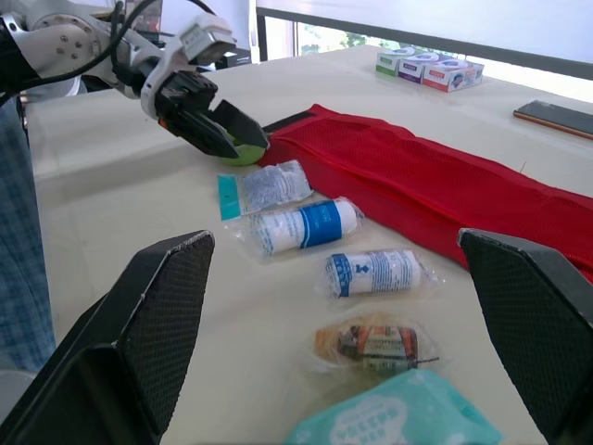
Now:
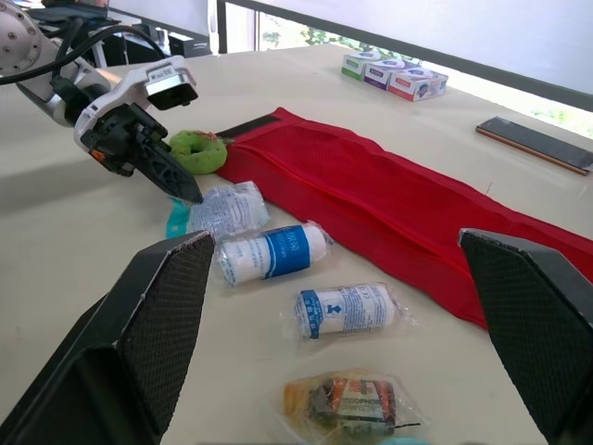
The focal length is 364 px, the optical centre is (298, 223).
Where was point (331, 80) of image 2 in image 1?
[365, 77]
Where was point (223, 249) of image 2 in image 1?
[262, 221]
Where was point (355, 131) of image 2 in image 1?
[387, 120]
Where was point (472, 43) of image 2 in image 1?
[510, 31]
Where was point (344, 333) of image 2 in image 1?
[373, 293]
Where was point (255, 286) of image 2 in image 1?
[291, 255]
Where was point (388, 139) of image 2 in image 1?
[422, 127]
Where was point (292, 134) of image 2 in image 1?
[326, 126]
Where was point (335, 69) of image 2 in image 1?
[370, 68]
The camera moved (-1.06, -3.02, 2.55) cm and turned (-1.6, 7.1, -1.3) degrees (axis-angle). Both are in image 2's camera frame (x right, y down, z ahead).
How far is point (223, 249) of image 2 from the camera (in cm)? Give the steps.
Match in image 1: (262, 221)
Lens distortion: small
Without the rotation = (262, 221) rotated by (1.6, -7.1, 1.3) degrees = (216, 209)
Parallax in y = 209 − 249 = -40 px
Pixels from centre = 209 − 223 = -14 px
Depth = (focal length × move down − pixels from centre × move ahead) ÷ parallax = (364 × (-3.02) − (-14) × 2.55) ÷ (-40) = (-1099.28 − (-35.7)) ÷ (-40) = -1063.58 ÷ (-40) = 26.6 cm
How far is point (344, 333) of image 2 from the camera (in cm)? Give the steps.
Match in image 1: (373, 293)
Lens distortion: small
Without the rotation = (373, 293) rotated by (1.6, -7.1, 1.3) degrees = (325, 283)
Parallax in y = 283 − 333 = -50 px
Pixels from centre = 283 − 223 = 60 px
Depth = (focal length × move down − pixels from centre × move ahead) ÷ parallax = (364 × (-3.02) − 60 × 2.55) ÷ (-50) = (-1099.28 − 153) ÷ (-50) = -1252.28 ÷ (-50) = 25.0 cm
